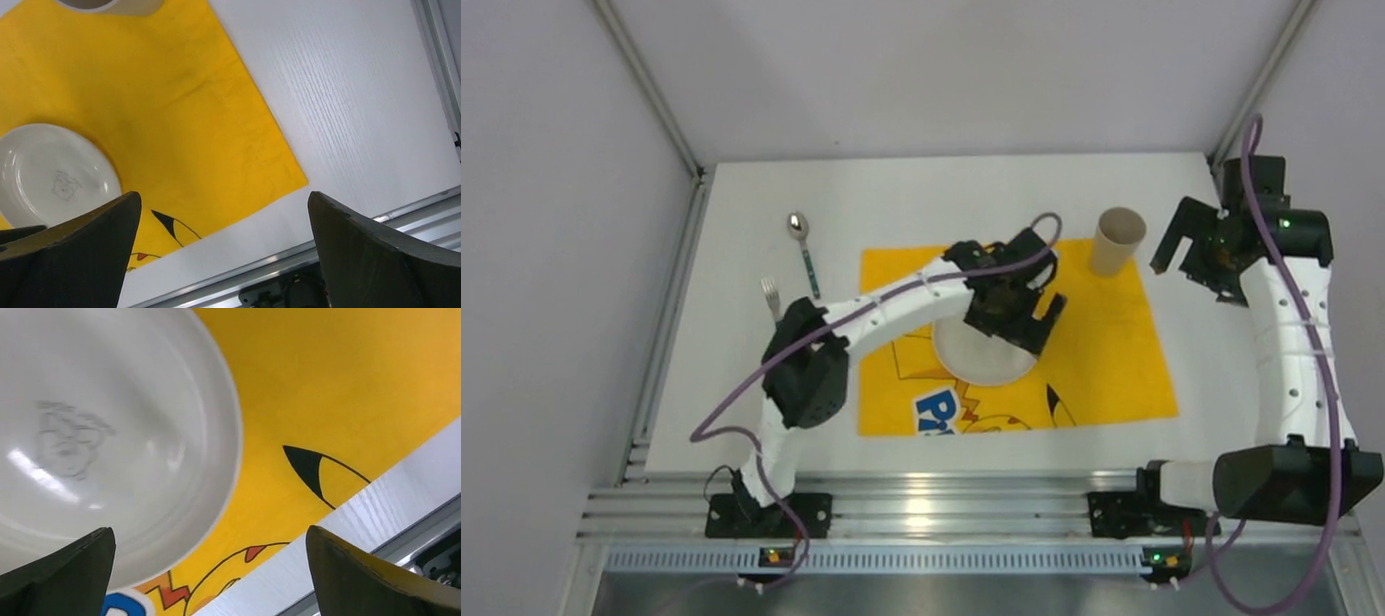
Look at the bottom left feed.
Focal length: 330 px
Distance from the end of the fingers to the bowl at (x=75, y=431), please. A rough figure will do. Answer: 105 millimetres
